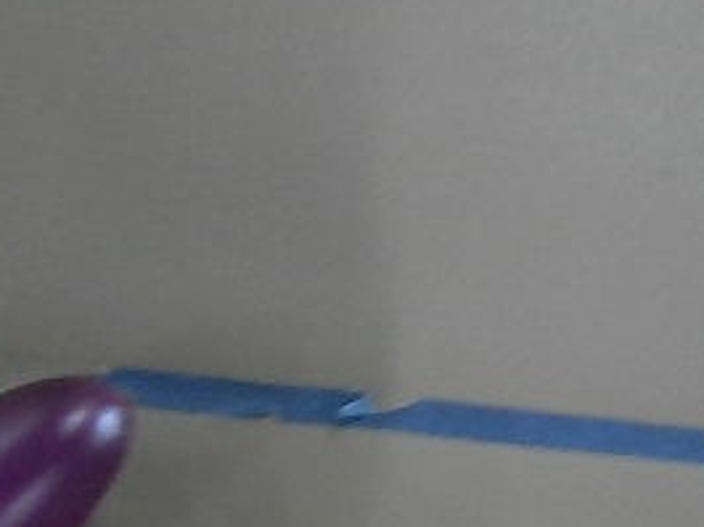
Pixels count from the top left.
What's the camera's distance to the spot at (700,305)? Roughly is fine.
Approx. 336 mm
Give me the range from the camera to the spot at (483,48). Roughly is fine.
Approx. 342 mm
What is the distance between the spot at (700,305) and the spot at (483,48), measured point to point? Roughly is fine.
Approx. 93 mm
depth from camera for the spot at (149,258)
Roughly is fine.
Approx. 328 mm
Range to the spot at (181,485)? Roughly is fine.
Approx. 321 mm
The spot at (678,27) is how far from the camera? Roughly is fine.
Approx. 346 mm
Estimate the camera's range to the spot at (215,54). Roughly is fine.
Approx. 337 mm
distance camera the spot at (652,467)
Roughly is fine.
Approx. 329 mm
